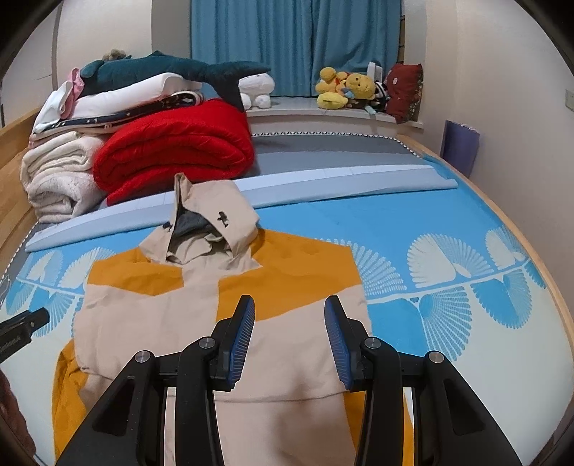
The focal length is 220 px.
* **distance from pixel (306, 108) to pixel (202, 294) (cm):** 101.6
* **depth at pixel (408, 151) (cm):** 93.9
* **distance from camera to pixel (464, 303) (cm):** 32.8
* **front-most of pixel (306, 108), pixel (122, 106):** pixel (122, 106)
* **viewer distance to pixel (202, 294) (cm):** 35.4
